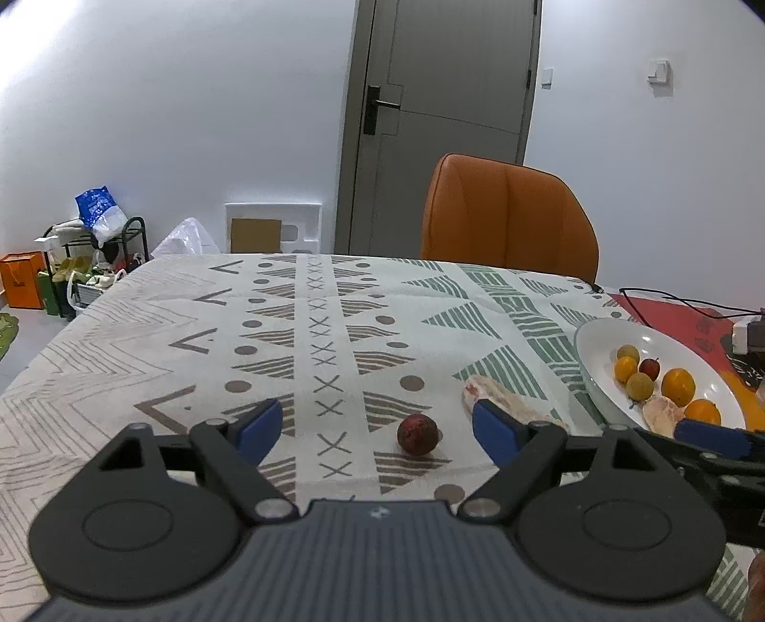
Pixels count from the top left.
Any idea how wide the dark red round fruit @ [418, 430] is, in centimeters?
2.6 cm

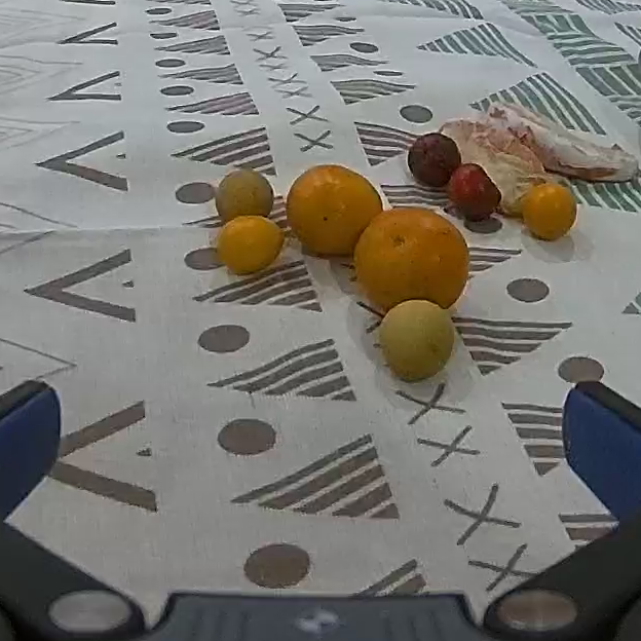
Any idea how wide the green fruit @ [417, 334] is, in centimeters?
2.6 cm

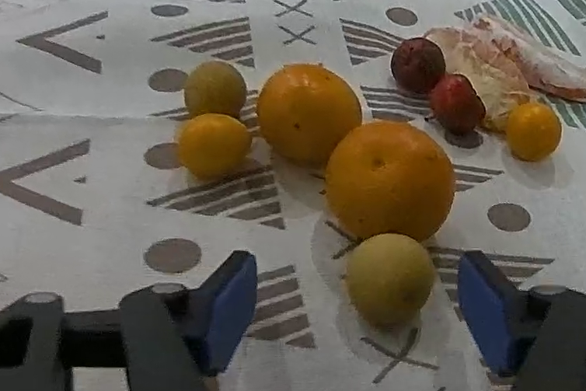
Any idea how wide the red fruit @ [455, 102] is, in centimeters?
2.1 cm

